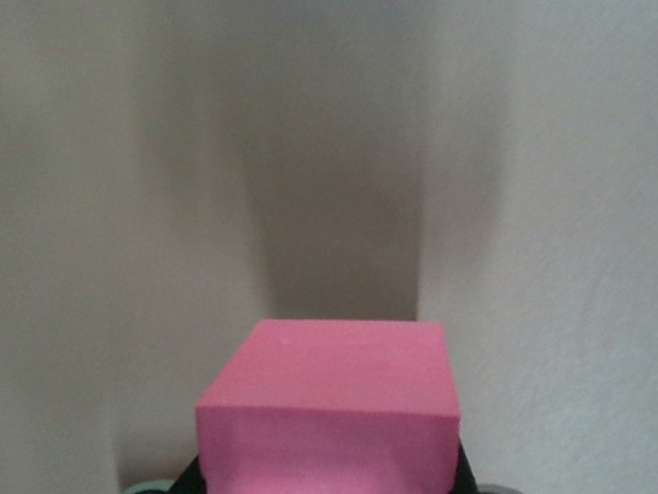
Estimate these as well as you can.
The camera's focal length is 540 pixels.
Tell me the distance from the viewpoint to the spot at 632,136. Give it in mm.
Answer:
185 mm
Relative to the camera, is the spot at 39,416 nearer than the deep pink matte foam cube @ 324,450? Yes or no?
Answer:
no
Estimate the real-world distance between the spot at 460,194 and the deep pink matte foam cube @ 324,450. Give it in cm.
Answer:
12.0 cm
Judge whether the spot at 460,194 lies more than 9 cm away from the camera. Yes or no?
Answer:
yes
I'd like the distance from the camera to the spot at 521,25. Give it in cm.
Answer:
18.8 cm
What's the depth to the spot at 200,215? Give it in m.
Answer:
0.233 m
